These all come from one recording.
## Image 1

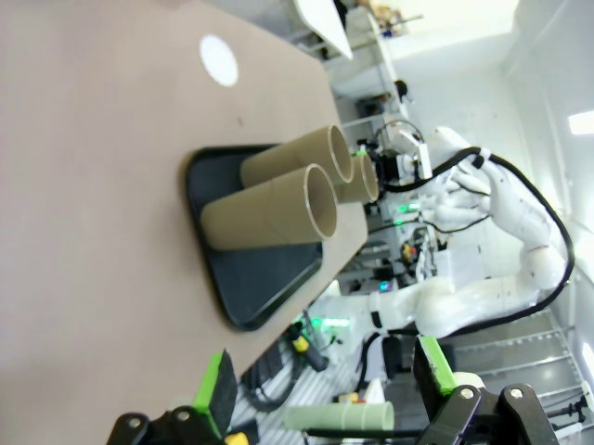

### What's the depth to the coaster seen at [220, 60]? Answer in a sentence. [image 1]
In camera coordinates, the coaster seen at [220, 60] has a depth of 51.5 cm.

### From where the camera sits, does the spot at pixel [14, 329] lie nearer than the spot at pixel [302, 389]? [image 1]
yes

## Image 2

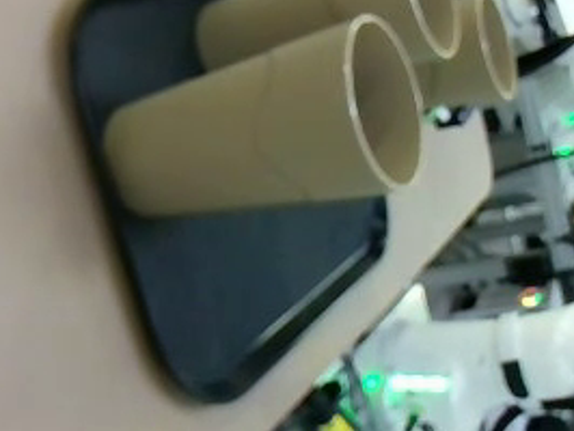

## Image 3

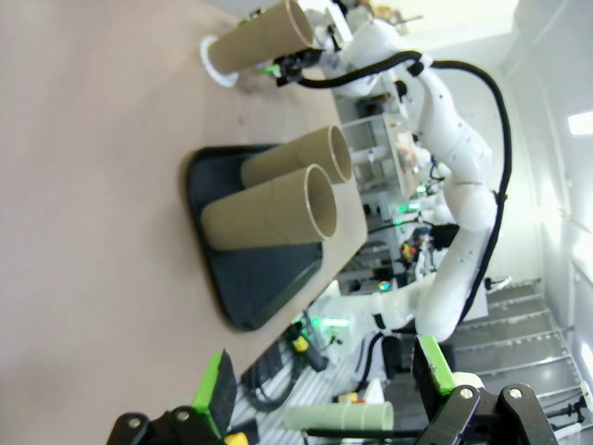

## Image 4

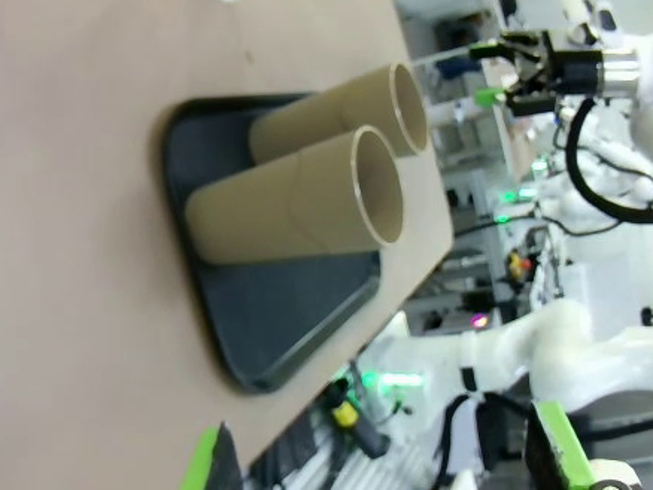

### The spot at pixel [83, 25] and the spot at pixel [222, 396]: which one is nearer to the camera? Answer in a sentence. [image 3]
The spot at pixel [83, 25] and the spot at pixel [222, 396] differ in depth, and the closer of them is the spot at pixel [222, 396].

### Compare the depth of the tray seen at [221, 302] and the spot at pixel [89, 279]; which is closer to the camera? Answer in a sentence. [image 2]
Looking at the tray seen at [221, 302] and the spot at pixel [89, 279], the camera sits closer to the spot at pixel [89, 279].

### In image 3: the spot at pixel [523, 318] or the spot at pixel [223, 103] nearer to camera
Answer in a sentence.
Comparing the spot at pixel [523, 318] with the spot at pixel [223, 103], the nearer to the camera is the spot at pixel [223, 103].

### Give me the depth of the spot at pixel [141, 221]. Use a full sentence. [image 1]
The distance from the camera to the spot at pixel [141, 221] comes out to 34.1 cm.

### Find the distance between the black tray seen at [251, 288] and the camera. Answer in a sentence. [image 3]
From the look of it, the black tray seen at [251, 288] is 49.0 cm from the camera.

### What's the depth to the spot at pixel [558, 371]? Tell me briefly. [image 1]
The depth of the spot at pixel [558, 371] is 301.9 cm.

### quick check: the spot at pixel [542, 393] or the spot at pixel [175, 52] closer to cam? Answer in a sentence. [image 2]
Out of the spot at pixel [542, 393] and the spot at pixel [175, 52], closest to the camera is the spot at pixel [175, 52].

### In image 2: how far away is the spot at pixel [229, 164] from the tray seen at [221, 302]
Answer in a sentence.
The distance of the tray seen at [221, 302] from the spot at pixel [229, 164] is about 14.4 cm.

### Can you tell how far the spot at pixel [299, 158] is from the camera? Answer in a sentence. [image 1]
Looking through the camera, the spot at pixel [299, 158] is about 45.7 cm away.

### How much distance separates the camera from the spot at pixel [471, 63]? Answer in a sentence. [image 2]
The spot at pixel [471, 63] lies at roughly 54.9 cm from the camera.

